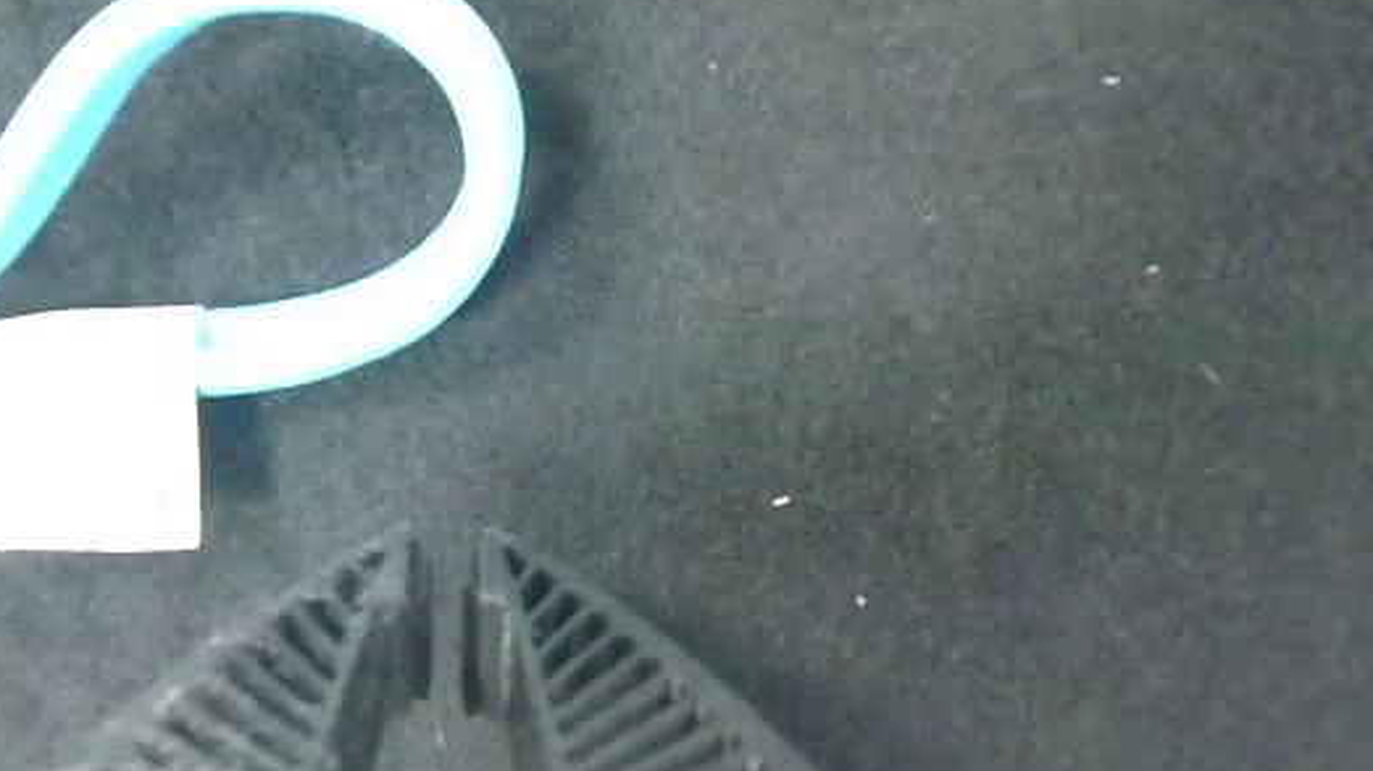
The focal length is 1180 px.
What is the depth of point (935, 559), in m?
0.133
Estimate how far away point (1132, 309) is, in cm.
13.3
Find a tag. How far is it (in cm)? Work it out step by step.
Position in the image: (72, 430)
Edge pixels: (68, 311), (68, 551)
Size in pixels = 551 - 311 = 240 px
True size ≈ 2.7 cm
Depth = focal length × true size / size in pixels = 1180 × 2.7 / 240 = 13.3 cm
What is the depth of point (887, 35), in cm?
13.7
